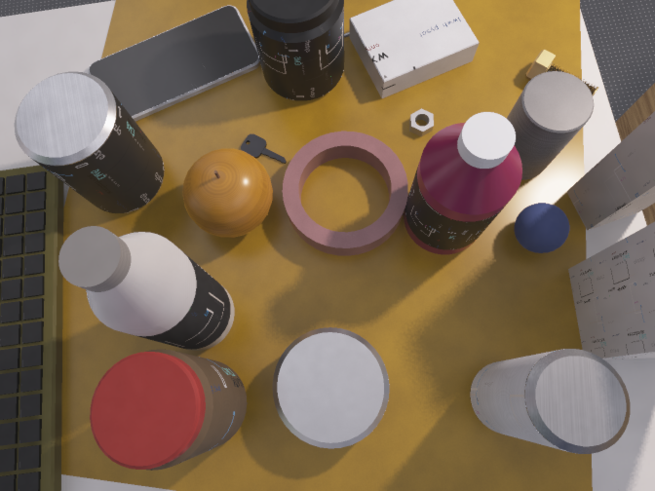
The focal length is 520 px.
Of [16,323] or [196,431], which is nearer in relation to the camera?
[196,431]

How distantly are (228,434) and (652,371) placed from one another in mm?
321

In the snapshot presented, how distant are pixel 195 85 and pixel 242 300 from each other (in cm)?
20.6

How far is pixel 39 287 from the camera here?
0.422 meters

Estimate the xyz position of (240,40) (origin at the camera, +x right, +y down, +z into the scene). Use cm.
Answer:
(-8.3, -19.3, 48.9)

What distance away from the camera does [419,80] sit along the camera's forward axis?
474 mm

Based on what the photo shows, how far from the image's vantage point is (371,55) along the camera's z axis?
457 millimetres

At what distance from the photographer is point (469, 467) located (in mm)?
392

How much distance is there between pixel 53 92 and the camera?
36.3 cm

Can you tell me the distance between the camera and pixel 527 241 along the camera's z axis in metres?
0.409

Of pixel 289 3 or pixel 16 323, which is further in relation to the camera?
pixel 16 323

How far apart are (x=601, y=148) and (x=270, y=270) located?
30.2 centimetres

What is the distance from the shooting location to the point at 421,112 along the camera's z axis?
46.0 centimetres

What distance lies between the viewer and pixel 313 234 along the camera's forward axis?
1.374ft

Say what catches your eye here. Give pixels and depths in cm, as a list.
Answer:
- can (554, 400): 27.5 cm
- phone (179, 62): 48.5 cm
- bottle (147, 287): 27.3 cm

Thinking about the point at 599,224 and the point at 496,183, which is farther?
the point at 599,224

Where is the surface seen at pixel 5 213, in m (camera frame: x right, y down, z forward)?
(-0.279, -0.027, 0.441)

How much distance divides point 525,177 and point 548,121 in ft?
0.267
